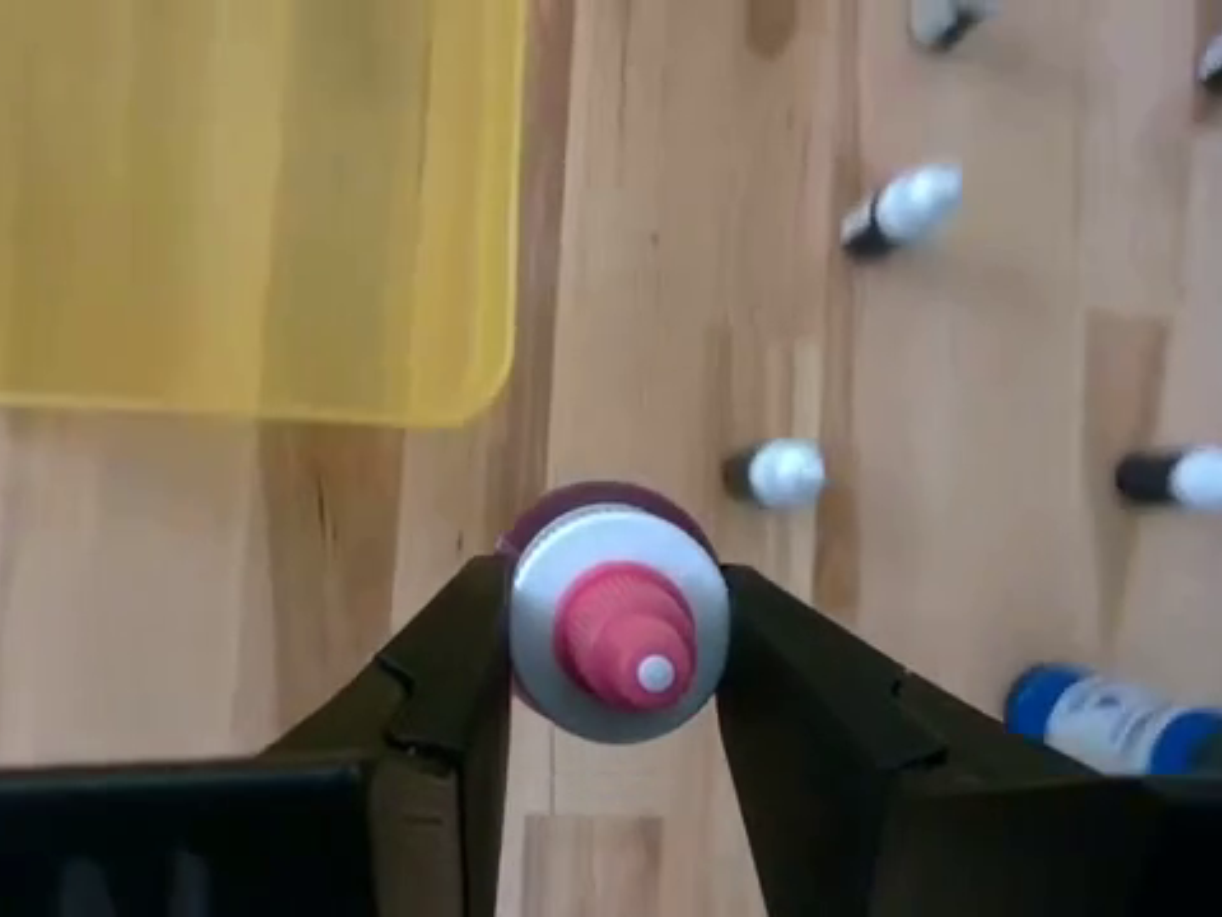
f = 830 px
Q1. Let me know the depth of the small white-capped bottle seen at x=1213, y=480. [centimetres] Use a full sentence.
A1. From where the picture was taken, the small white-capped bottle seen at x=1213, y=480 is about 24.1 centimetres away.

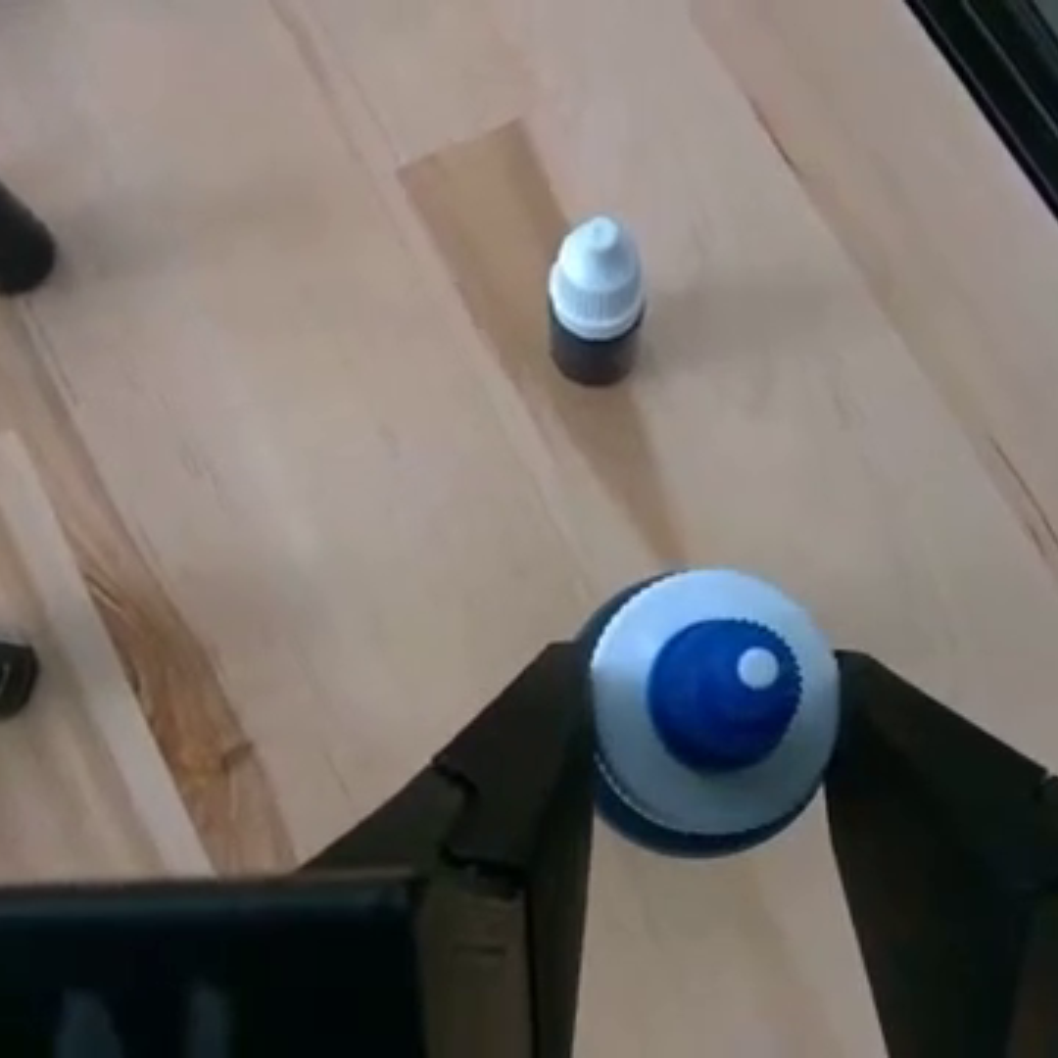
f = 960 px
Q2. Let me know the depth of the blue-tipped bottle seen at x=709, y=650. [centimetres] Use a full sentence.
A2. From where the picture was taken, the blue-tipped bottle seen at x=709, y=650 is about 8.6 centimetres away.

